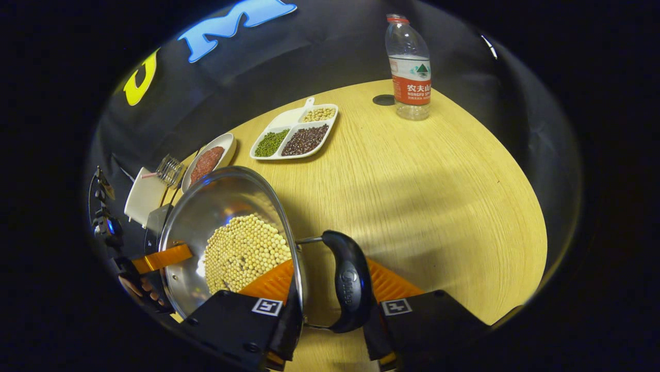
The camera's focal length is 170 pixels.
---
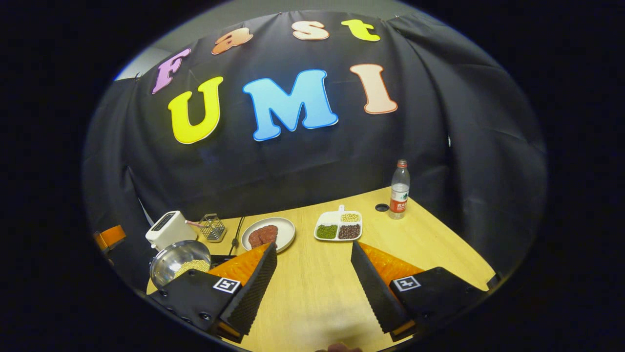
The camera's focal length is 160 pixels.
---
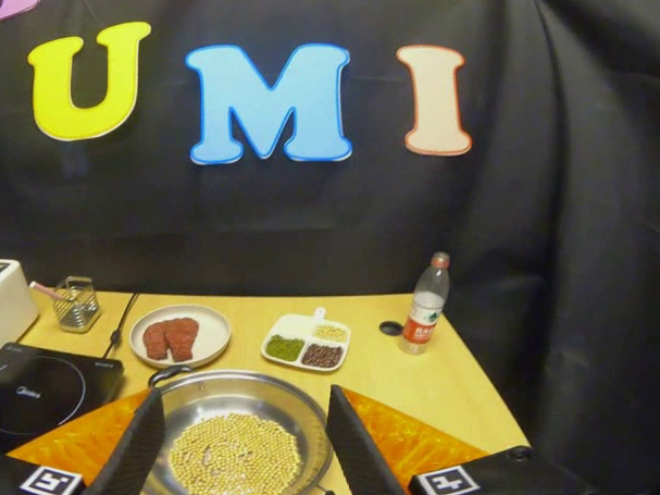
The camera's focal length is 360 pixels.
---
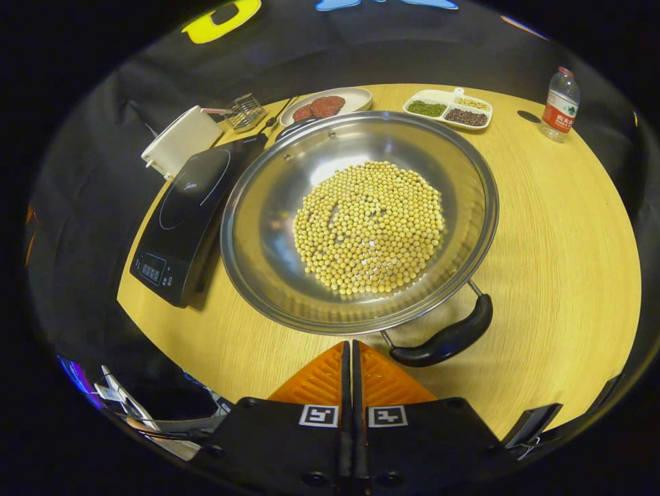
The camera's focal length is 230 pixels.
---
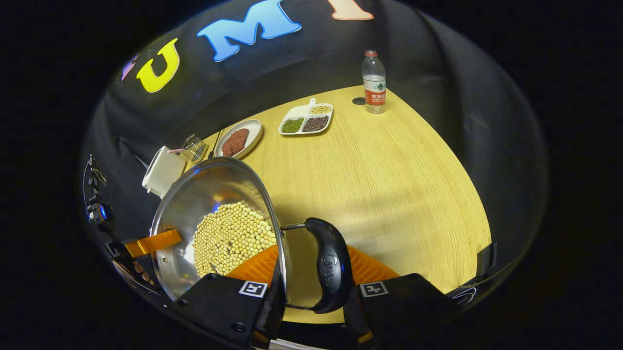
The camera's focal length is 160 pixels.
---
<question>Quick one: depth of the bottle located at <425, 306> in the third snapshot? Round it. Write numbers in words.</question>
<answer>sixty-two centimetres</answer>
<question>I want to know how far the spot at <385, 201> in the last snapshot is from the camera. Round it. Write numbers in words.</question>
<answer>twenty-six centimetres</answer>
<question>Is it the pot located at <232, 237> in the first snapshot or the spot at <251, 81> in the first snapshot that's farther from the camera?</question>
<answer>the spot at <251, 81> in the first snapshot</answer>
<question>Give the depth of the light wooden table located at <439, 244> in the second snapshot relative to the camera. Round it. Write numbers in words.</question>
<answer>thirty-one centimetres</answer>
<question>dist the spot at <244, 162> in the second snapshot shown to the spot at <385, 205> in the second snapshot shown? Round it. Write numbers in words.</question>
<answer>sixty-two centimetres</answer>
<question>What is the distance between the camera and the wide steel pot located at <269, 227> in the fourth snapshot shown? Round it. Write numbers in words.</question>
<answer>twenty-five centimetres</answer>
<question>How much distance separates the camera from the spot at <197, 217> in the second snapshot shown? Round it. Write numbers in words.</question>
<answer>sixty-seven centimetres</answer>
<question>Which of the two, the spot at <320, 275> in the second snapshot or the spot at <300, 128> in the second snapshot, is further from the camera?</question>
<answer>the spot at <300, 128> in the second snapshot</answer>
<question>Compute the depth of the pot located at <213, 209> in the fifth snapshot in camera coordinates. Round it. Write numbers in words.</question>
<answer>twenty-two centimetres</answer>
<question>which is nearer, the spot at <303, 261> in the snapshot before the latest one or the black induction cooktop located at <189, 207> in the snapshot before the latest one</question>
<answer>the spot at <303, 261> in the snapshot before the latest one</answer>
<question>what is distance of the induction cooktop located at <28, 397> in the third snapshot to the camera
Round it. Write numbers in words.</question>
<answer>thirty-two centimetres</answer>
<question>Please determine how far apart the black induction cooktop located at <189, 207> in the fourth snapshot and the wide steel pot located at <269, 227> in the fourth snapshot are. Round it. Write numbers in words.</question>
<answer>nineteen centimetres</answer>
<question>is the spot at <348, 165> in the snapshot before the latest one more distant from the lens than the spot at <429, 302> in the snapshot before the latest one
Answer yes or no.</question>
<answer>yes</answer>
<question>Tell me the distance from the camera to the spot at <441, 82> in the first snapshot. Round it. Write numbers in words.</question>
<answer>thirty-two centimetres</answer>
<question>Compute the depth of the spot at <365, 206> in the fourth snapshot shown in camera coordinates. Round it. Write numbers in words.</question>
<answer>twenty-four centimetres</answer>
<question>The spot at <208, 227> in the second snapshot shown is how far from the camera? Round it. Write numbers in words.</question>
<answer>forty-nine centimetres</answer>
